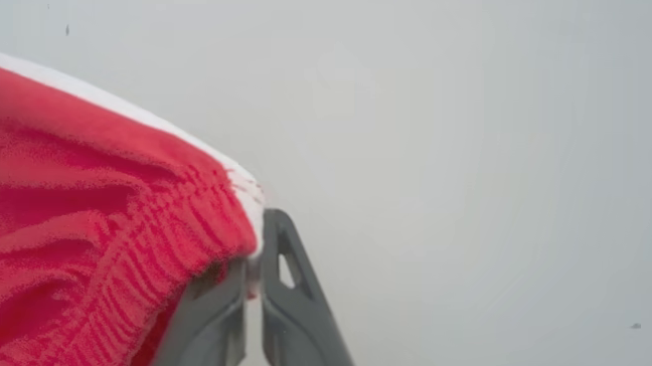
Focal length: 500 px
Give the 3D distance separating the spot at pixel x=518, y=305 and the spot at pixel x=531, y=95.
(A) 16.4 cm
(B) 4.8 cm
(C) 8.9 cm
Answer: (A) 16.4 cm
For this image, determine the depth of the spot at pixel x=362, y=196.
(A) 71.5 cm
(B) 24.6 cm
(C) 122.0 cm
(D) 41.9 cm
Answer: (D) 41.9 cm
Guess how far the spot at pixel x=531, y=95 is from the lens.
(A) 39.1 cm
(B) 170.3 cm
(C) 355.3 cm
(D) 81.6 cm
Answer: (A) 39.1 cm
